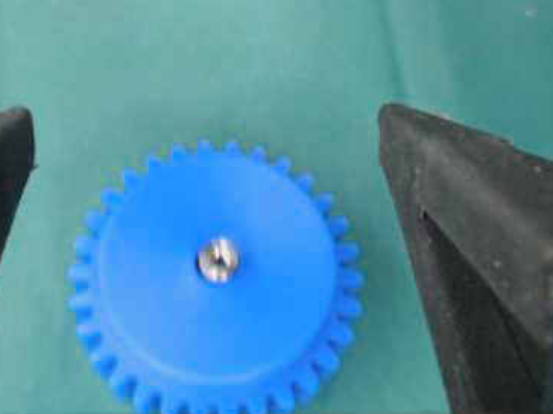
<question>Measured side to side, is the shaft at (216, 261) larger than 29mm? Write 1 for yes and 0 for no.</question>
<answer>0</answer>
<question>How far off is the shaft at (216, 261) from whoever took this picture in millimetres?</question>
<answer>291mm</answer>
